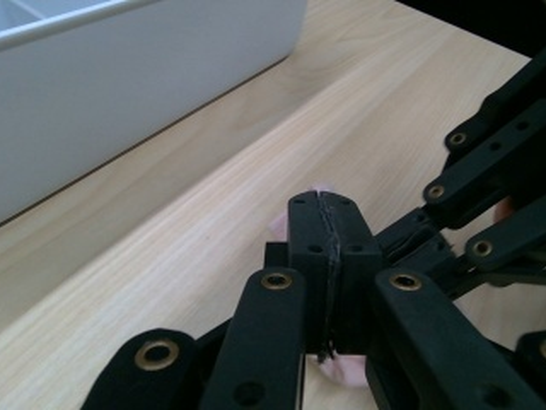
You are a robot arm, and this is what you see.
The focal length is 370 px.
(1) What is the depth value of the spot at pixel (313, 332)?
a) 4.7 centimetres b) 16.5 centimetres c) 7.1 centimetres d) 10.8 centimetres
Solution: c)
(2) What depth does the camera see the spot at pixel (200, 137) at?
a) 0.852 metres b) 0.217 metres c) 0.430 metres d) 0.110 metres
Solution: b)
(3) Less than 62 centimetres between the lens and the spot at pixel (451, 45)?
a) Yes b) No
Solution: a)
